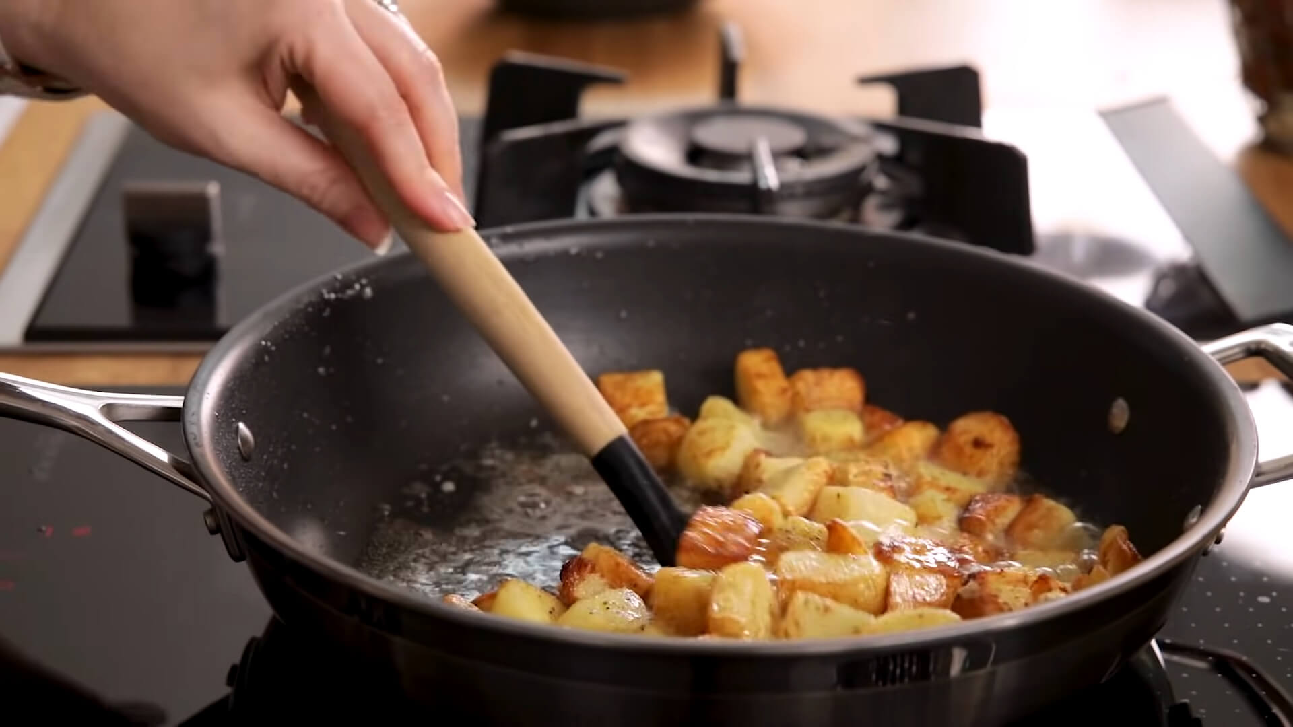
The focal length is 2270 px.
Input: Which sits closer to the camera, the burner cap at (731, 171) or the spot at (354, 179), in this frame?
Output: the spot at (354, 179)
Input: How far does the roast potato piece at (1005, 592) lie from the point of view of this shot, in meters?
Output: 0.594m
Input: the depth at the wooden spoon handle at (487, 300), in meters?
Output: 0.644m
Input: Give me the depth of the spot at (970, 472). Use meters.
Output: 0.721m
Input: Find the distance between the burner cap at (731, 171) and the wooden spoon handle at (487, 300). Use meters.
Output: 0.271m
